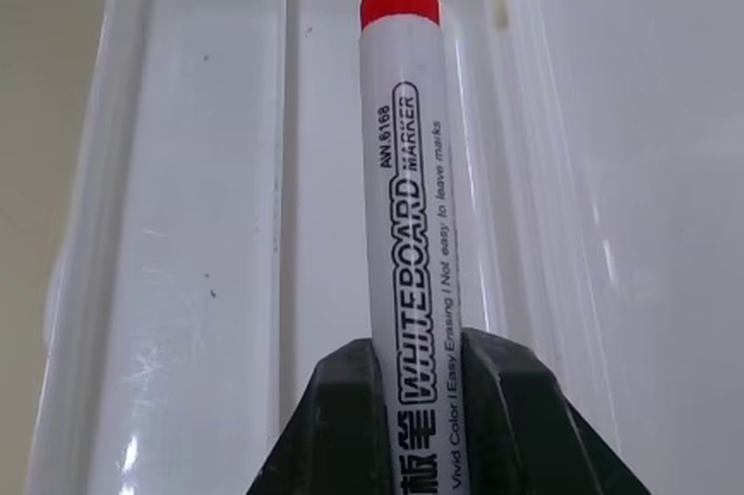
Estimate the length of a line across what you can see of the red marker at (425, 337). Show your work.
Physical size ≈ 1.2 cm
Endpoints: (372, 341), (459, 335)
Apparent size = sqrt((459 - 372)^2 + (341 - 335)^2) = 87 px
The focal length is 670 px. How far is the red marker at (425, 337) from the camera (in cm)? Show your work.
Distance = focal length * physical size / apparent size = 670 * 1.2 / 87 = 9.2 cm
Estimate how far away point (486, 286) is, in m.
0.14
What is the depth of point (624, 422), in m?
0.13
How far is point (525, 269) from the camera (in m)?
0.14
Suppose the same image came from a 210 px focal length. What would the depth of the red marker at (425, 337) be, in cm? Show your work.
Distance = focal length * physical size / apparent size = 210 * 1.2 / 87 = 2.9 cm
